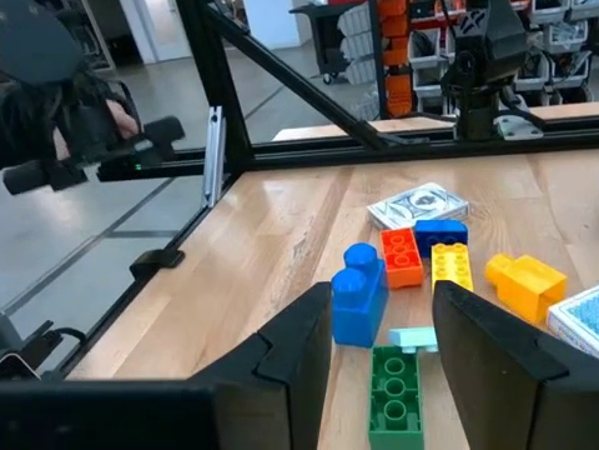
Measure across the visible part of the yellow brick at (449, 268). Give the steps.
Real size ≈ 3.1 cm
Edge pixels: (432, 268), (469, 268)
Apparent size = 469 - 432 = 37 px
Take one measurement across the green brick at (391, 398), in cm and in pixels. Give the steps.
Real size ≈ 3.1 cm
Edge pixels: (370, 398), (419, 398)
Apparent size = 419 - 370 = 49 px
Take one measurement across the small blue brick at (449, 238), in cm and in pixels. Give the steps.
Real size ≈ 4.6 cm
Edge pixels: (416, 238), (467, 238)
Apparent size = 467 - 416 = 51 px
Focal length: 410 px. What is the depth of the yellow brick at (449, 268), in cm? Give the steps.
Depth = focal length * real size / apparent size = 410 * 3.1 / 37 = 34.4 cm
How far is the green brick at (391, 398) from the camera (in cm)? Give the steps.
Depth = focal length * real size / apparent size = 410 * 3.1 / 49 = 25.9 cm
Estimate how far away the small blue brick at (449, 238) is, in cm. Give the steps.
Depth = focal length * real size / apparent size = 410 * 4.6 / 51 = 37.0 cm
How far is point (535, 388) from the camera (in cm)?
5.9
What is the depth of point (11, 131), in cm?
41.7
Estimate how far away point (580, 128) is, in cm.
56.0
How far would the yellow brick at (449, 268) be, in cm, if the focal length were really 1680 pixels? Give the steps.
Depth = focal length * real size / apparent size = 1680 * 3.1 / 37 = 140.8 cm
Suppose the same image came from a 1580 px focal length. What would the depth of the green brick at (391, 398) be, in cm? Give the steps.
Depth = focal length * real size / apparent size = 1580 * 3.1 / 49 = 100.0 cm
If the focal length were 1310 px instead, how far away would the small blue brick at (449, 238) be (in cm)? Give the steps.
Depth = focal length * real size / apparent size = 1310 * 4.6 / 51 = 118.2 cm
